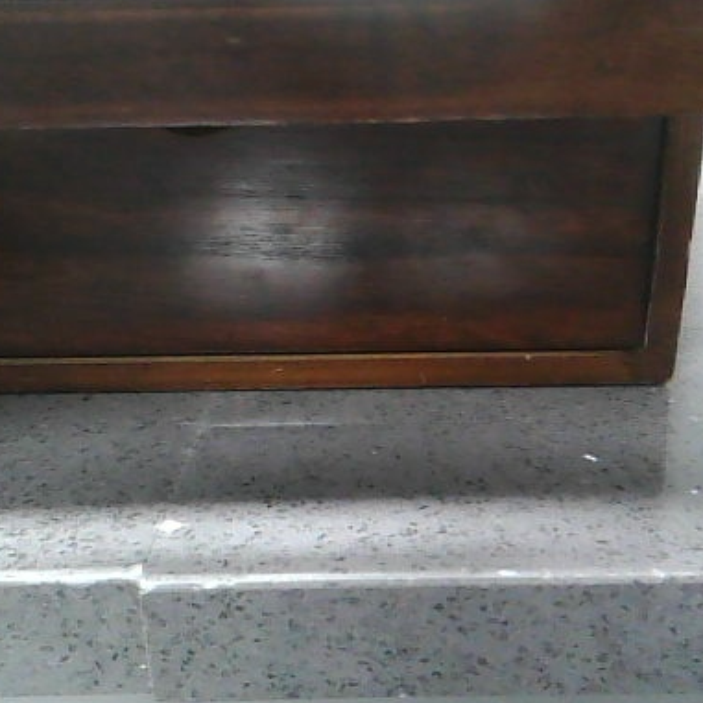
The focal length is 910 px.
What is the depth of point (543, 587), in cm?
23.7
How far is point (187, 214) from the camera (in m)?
0.322
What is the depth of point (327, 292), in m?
0.334
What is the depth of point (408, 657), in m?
0.245
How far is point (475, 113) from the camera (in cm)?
21.0
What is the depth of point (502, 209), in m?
0.322
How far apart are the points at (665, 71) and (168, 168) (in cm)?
17.7
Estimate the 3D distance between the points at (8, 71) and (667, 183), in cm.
21.7
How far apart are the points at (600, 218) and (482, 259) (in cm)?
4.4
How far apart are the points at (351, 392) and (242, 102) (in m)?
0.154
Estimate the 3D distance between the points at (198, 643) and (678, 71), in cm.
18.6
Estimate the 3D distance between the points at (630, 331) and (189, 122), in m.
0.191
